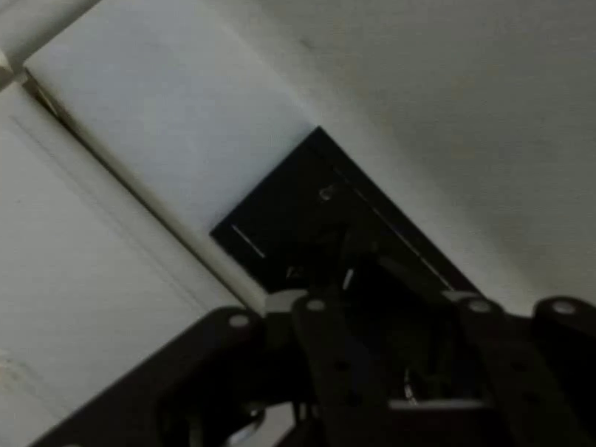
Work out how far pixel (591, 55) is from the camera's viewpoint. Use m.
around 0.134 m
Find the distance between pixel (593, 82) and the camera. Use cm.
around 13.8 cm
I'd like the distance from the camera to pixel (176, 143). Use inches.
around 6.7 in
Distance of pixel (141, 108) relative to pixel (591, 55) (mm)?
around 124 mm
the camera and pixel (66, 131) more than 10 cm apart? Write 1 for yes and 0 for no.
1
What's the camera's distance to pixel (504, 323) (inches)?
around 4.7 in
